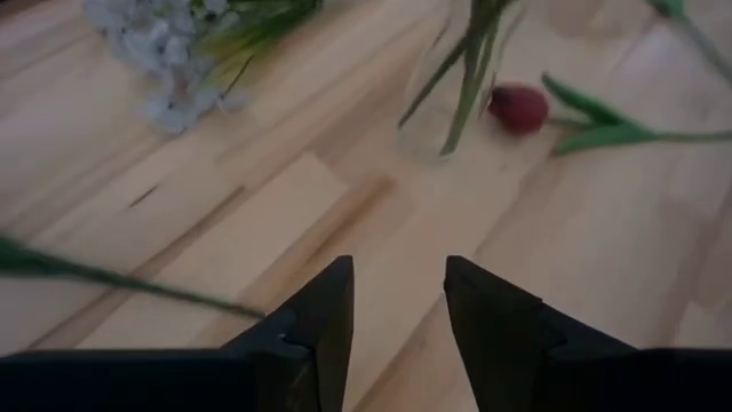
Report the depth value at the surface at (313,243). Tell me briefly.
Answer: From the lens, the surface at (313,243) is about 24.3 cm away.
Report the depth value at the surface at (203,382). Tell me briefly.
Answer: From the lens, the surface at (203,382) is about 3.6 cm away.
Report the depth value at the surface at (450,193). Tell me briefly.
Answer: From the lens, the surface at (450,193) is about 27.3 cm away.
